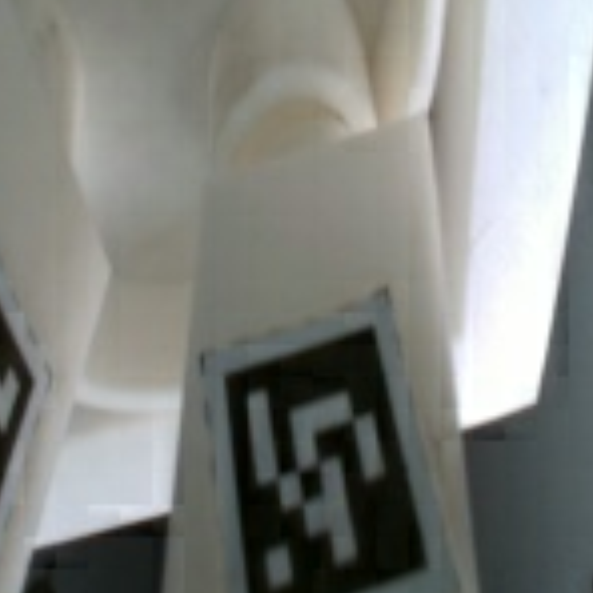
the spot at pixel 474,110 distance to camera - 11.2 cm
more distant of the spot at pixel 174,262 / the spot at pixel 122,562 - the spot at pixel 122,562
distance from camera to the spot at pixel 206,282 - 8.1 cm
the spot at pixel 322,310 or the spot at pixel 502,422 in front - the spot at pixel 322,310
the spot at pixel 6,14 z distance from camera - 9.0 cm
